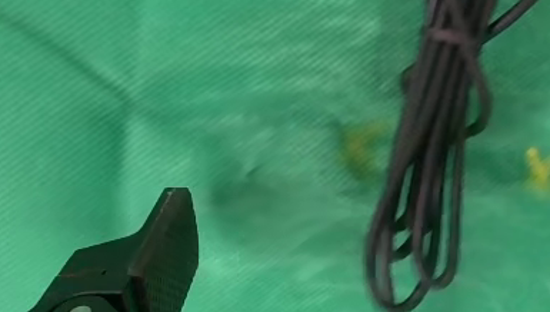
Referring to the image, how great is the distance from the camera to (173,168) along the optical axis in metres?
0.158

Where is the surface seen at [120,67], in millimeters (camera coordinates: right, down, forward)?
(-35, -20, 151)

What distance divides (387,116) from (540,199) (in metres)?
0.054

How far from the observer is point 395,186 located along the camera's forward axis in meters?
0.159

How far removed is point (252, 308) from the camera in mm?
170

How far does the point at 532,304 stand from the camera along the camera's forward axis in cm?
18.1

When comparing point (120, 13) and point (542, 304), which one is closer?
point (120, 13)

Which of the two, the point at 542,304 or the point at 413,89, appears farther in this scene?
the point at 542,304

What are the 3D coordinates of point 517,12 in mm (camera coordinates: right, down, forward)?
(63, -37, 156)

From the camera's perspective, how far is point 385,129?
16.1 cm

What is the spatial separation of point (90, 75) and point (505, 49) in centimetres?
10.4

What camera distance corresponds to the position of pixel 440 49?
0.493ft

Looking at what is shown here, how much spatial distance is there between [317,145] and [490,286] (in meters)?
0.069

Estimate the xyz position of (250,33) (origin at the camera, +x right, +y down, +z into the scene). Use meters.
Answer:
(-0.005, -0.029, 0.152)

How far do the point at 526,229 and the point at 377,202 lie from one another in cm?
4.9

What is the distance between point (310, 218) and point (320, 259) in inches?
0.50

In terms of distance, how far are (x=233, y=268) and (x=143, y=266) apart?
0.053 meters

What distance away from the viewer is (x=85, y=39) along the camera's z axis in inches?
5.83

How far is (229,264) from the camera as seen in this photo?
16.6 centimetres

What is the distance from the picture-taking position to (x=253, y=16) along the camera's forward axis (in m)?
0.151
